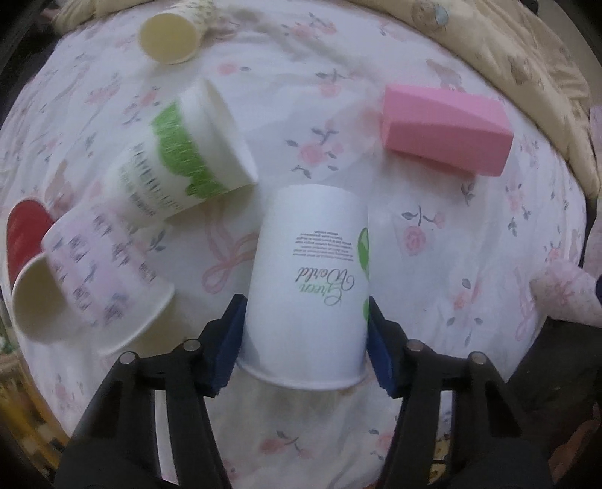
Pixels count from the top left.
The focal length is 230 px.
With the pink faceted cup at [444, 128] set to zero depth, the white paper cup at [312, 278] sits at -3.4 cm.
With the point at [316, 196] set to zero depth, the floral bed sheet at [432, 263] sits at 5.8 cm.
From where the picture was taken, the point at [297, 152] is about 15.9 cm away.
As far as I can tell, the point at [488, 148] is 11.7 cm from the camera.
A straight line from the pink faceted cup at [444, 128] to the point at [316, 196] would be 10.8 cm long.
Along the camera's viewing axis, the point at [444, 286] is 15.3 cm out.
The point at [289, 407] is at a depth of 13.9 cm.
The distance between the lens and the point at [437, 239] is 15.9 cm.
